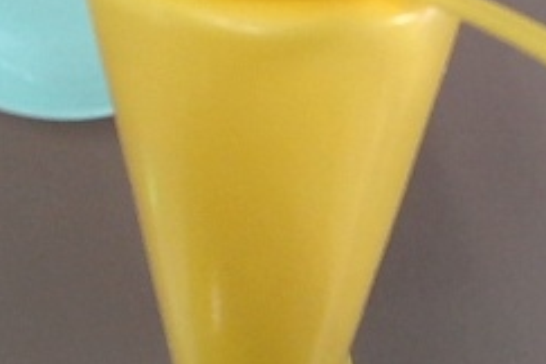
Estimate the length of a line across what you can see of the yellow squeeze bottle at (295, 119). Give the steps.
True span ~ 3.8 cm
Endpoints: (106, 69), (414, 151)
Span in pixels = sqrt((414 - 106)**2 + (151 - 69)**2) = 319 px
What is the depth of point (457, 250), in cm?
35.9
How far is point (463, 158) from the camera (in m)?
0.349
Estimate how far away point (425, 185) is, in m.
0.354
